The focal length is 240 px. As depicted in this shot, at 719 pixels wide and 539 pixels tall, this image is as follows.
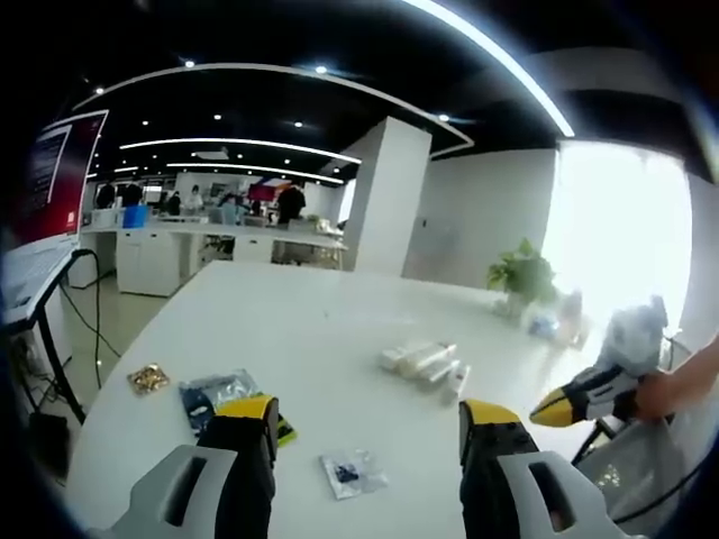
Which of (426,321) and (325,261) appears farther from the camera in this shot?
(325,261)

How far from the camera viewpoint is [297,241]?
238.2 cm

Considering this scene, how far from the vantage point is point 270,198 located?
13.656 feet

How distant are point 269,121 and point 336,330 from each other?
13.624 ft

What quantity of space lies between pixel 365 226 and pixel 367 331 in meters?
2.294

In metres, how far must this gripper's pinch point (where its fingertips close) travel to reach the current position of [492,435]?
0.073

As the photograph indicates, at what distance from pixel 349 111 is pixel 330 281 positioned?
299.3cm

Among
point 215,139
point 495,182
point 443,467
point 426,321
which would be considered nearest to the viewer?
point 443,467

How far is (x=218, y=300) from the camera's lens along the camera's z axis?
54.3 centimetres

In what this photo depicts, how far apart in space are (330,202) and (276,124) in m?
2.629

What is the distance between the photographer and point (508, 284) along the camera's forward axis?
0.991 meters

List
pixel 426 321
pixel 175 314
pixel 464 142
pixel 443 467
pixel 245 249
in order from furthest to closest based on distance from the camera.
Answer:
pixel 464 142
pixel 245 249
pixel 426 321
pixel 175 314
pixel 443 467

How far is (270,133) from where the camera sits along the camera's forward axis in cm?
341.7

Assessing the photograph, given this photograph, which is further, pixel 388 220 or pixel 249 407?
pixel 388 220

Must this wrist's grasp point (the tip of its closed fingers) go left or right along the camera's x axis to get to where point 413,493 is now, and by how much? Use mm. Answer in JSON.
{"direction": "right", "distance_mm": 49}

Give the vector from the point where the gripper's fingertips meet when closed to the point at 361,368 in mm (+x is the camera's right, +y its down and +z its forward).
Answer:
(-14, 86, 287)

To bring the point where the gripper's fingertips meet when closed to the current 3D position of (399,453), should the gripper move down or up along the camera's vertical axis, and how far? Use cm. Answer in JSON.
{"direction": "down", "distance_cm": 14.6}

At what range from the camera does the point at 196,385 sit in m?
0.253

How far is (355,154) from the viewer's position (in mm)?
3864

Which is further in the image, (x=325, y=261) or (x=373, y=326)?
(x=325, y=261)

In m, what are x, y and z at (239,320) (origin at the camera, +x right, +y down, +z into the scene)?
(-0.293, 0.063, 0.475)

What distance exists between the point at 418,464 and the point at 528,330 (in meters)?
0.855

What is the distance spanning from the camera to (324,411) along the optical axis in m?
0.291

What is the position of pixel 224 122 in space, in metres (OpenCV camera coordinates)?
(-2.575, -2.990, 2.780)

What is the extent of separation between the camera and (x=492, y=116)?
1.848 metres

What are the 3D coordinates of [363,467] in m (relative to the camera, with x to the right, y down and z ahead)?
(-0.008, 0.194, 0.212)

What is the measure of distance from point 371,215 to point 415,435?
103.78 inches
